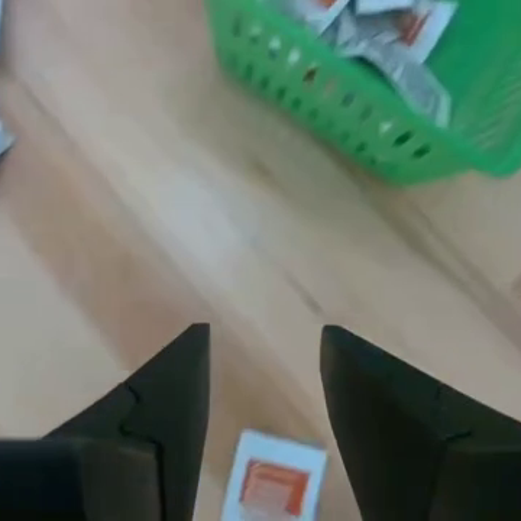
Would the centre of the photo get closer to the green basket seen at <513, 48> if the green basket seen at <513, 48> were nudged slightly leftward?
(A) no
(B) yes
(B) yes
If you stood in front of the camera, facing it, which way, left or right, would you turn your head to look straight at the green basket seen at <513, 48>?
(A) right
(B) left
(B) left
